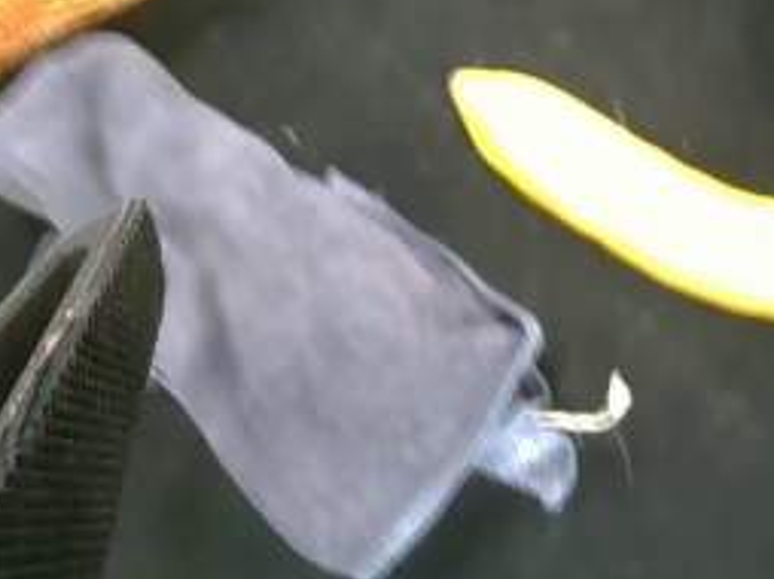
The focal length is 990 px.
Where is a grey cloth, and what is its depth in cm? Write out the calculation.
Location: (345, 361)
Edge pixels: (70, 42), (458, 485)
Span in the image = √((458 - 70)² + (485 - 42)²) = 589 px
Actual span ≈ 16.5 cm
Distance = focal length × actual span / span in the image = 990 × 16.5 / 589 = 27.7 cm
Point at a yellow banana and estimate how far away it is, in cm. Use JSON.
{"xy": [745, 251], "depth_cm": 32.4}
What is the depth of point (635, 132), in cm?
37.3
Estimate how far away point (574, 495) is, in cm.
30.6
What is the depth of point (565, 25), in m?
0.388
